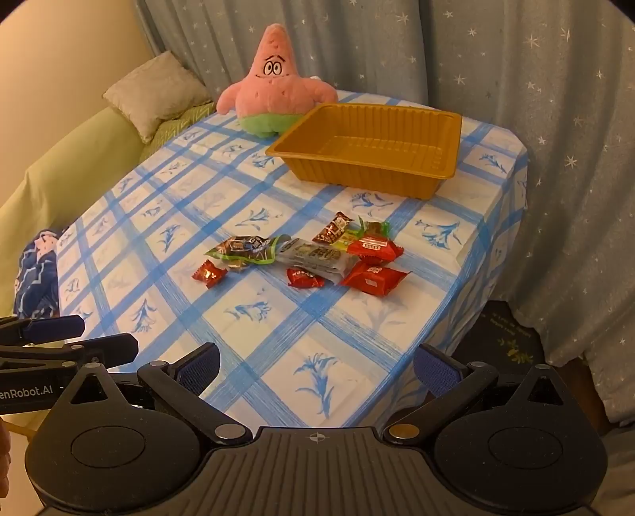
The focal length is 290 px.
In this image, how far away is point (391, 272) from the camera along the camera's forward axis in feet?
0.98

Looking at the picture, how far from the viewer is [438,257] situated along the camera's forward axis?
1.079ft

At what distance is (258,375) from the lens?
0.29 meters

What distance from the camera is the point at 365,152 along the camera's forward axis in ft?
1.61

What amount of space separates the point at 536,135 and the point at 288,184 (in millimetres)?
558

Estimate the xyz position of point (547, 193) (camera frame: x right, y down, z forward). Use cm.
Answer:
(58.6, -20.6, 56.5)

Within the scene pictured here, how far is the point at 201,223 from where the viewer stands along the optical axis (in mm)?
460

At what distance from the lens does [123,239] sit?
0.49 meters

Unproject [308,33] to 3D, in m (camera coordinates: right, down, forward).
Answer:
(-0.026, -0.711, 0.660)

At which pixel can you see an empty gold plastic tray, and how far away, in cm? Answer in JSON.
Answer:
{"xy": [369, 175], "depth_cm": 38.8}

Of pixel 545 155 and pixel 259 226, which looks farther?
pixel 545 155

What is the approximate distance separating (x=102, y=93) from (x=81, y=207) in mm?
634

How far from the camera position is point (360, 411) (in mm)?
248

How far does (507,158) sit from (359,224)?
1.066 feet

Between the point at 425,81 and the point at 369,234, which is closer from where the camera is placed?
the point at 369,234

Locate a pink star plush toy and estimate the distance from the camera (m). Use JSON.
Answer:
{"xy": [274, 91], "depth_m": 0.487}

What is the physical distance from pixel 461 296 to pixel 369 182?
201mm

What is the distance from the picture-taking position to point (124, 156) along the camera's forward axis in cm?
119.0

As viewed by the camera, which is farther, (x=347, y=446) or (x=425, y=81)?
(x=425, y=81)
